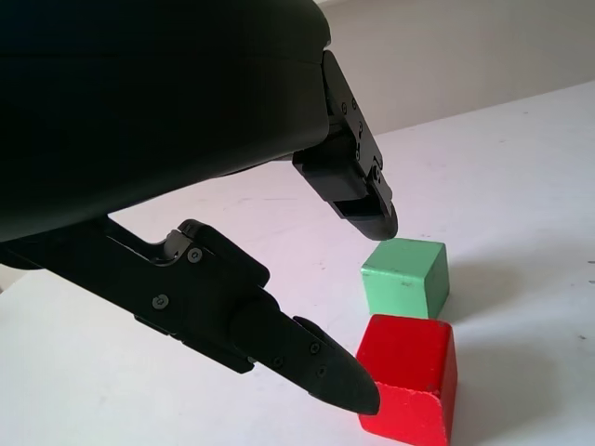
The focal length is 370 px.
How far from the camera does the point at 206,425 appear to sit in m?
0.247

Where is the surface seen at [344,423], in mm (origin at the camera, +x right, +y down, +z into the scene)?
(29, 122, 216)

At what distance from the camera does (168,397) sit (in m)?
0.279

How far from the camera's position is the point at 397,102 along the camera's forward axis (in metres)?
0.590

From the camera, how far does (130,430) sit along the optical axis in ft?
0.863

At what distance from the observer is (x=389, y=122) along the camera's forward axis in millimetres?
612

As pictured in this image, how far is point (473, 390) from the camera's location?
208mm

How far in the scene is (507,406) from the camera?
0.642 feet

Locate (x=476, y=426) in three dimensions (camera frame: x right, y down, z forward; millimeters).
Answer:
(95, 110, 191)

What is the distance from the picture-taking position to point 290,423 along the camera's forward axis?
228 mm

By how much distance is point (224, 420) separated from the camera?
9.67 inches
